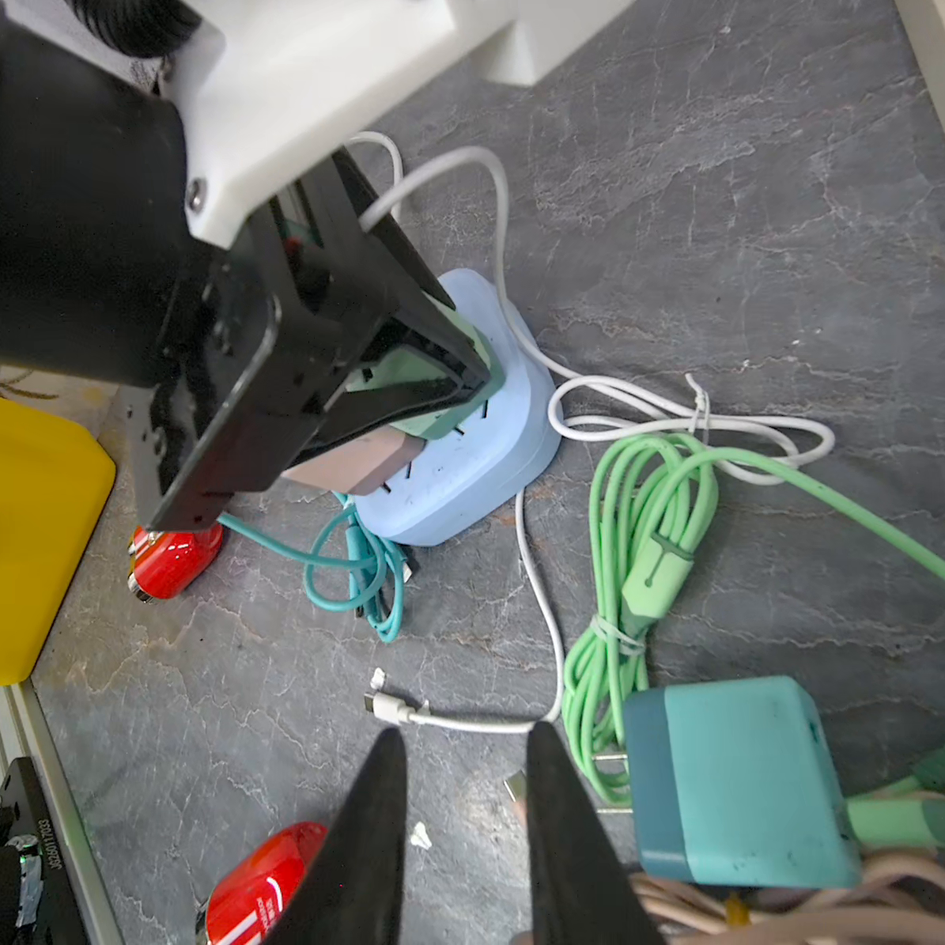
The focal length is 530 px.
**Give the along-axis distance from the fingertip plane to the pink plug at <353, 467>. Report lengths in centimetres.**
approx. 11 centimetres

**Tell the distance of the fingers tips to the teal charger at <738, 776>. Report lengths in centimetres.**
approx. 7 centimetres

**The pink plug at <353, 467>, left or right of the fingertips, and how much? Report lengths in centimetres.**
4 centimetres left

